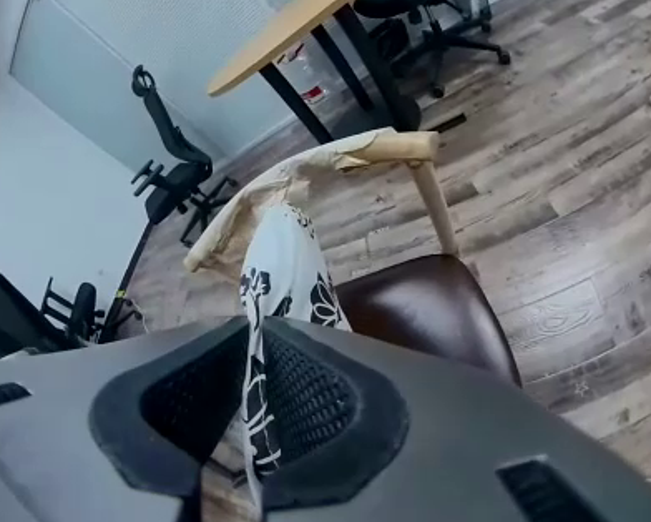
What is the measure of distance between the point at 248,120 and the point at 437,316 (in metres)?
2.020

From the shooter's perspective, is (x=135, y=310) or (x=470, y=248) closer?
(x=470, y=248)

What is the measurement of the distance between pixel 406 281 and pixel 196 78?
6.533 ft

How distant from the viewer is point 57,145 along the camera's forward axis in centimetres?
142.1

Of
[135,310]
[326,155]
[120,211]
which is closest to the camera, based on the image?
[326,155]

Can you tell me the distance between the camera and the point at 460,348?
373 mm

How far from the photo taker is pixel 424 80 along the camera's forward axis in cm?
120.3

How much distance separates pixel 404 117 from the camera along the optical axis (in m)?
1.062

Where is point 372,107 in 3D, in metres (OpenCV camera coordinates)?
(0.325, -0.887, 1.350)

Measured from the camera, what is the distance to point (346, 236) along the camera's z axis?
1106 millimetres

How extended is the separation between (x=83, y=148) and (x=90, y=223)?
850 millimetres

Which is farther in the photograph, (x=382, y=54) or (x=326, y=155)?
(x=382, y=54)

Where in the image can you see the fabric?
(279, 260)

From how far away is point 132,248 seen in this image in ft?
7.400

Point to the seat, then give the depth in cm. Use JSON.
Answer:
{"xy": [429, 301], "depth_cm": 42.2}

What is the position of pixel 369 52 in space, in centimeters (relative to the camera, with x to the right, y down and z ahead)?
(21.9, -77.7, 78.4)

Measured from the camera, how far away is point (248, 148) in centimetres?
203.9

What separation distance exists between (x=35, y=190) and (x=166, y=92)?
1653 mm

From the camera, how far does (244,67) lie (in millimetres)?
587
